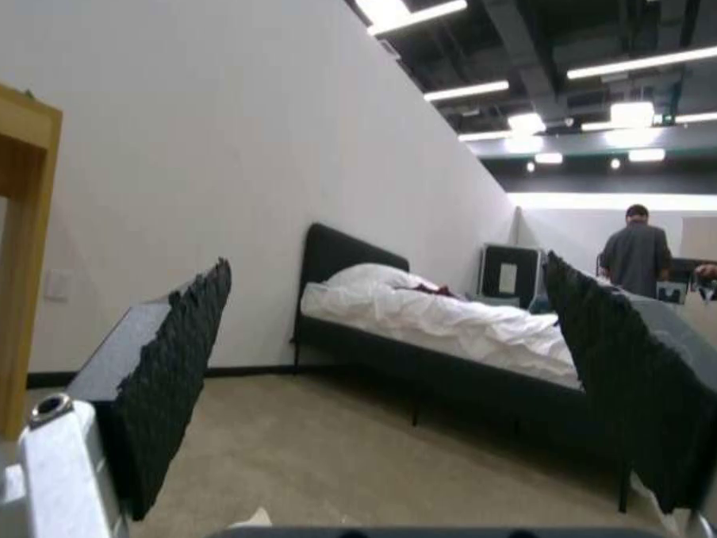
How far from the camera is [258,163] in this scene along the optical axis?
7.993ft

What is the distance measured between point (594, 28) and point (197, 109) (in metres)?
6.109

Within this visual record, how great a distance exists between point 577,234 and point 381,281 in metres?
4.862

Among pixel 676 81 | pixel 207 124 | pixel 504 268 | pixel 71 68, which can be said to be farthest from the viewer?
pixel 676 81

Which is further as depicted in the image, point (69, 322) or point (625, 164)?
point (625, 164)

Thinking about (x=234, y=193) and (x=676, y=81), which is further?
(x=676, y=81)

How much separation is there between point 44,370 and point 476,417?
2363 millimetres

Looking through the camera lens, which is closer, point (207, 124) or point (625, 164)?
point (207, 124)

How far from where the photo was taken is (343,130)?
3.054m

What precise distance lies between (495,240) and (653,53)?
116.43 inches

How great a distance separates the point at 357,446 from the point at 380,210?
6.816ft

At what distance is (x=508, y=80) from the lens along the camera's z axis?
22.153 feet

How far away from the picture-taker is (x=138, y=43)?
1.838 metres

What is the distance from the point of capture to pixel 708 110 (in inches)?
240.19

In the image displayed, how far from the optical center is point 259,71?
2.400 meters

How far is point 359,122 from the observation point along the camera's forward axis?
321.0 cm

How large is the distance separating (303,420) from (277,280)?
92.3 centimetres

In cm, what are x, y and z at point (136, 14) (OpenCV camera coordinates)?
(-104.7, -90.1, 182.4)

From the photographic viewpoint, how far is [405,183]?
384.0 centimetres

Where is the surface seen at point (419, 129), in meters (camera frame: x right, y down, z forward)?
(0.637, -1.082, 4.013)

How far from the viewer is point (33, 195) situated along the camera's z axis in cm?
125.1

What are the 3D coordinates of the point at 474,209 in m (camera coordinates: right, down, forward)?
(1.603, -0.621, 5.334)

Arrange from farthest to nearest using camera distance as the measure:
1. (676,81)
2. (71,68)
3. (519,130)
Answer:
1. (519,130)
2. (676,81)
3. (71,68)
